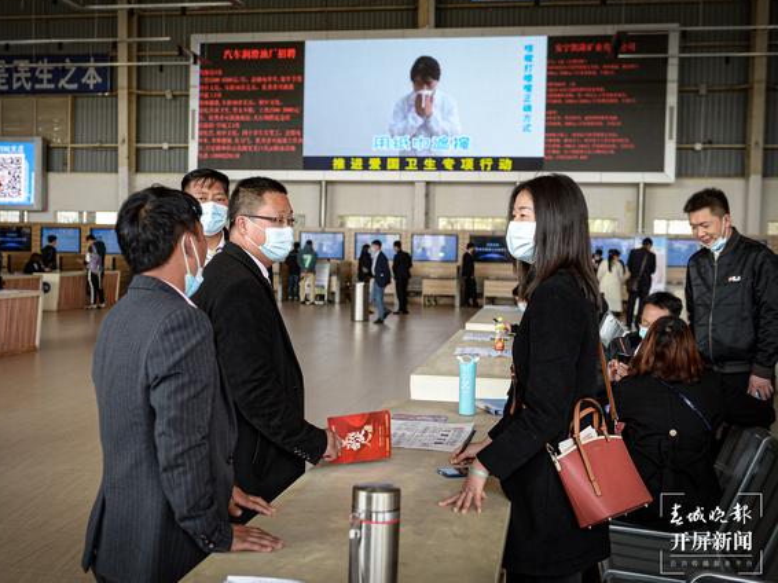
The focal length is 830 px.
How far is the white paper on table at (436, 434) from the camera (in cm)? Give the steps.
Edge pixels: (390, 426), (472, 431)
Actual span: about 25.2 cm
Span in the image = sqrt((472 - 390)^2 + (431 - 426)^2) = 82 px
Distance from the camera = focal length * actual span / span in the image = 830 * 25.2 / 82 = 255.1 cm
